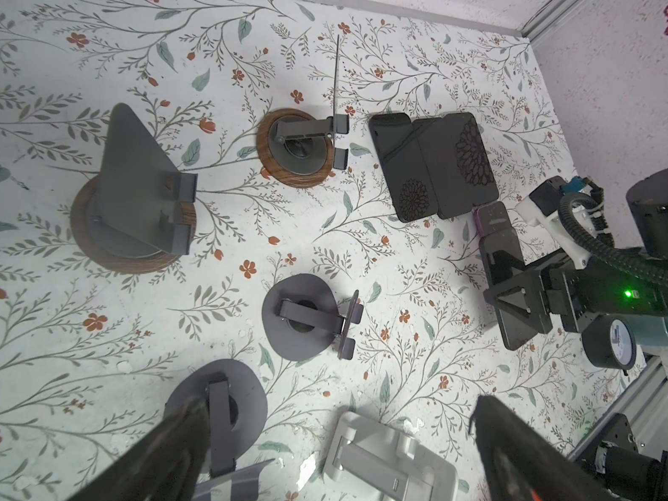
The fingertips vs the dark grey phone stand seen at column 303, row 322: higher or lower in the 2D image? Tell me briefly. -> In the 2D image, the fingertips appear lower than the dark grey phone stand seen at column 303, row 322.
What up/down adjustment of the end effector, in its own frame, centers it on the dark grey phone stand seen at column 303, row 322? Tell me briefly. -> It's 4 inches down in the gripper's frame.
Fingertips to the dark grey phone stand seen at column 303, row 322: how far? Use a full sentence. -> The dark grey phone stand seen at column 303, row 322 sits 8 inches from the gripper's fingertips.
